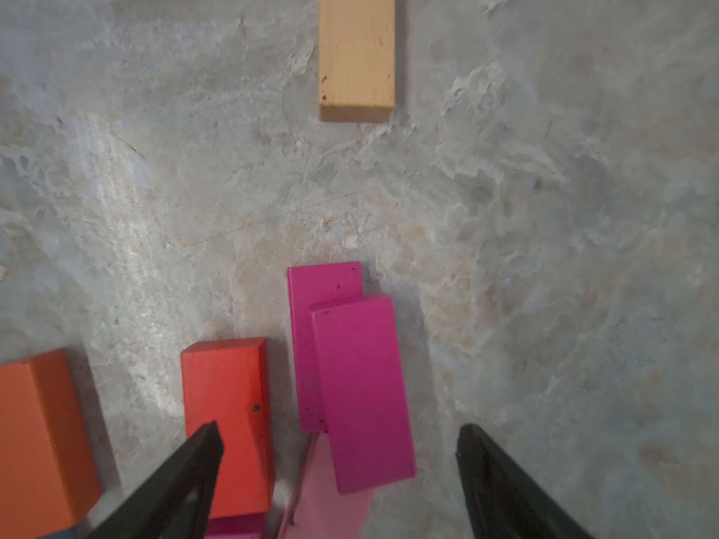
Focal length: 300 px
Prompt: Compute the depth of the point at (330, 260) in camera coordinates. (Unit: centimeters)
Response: roughly 13.2cm

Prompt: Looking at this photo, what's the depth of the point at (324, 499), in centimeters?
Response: roughly 12.0cm

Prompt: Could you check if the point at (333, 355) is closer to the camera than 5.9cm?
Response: no

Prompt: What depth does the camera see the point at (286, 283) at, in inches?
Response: roughly 5.1in

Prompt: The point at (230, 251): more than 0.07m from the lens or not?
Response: yes

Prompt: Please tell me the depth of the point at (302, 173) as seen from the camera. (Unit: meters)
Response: roughly 0.129m

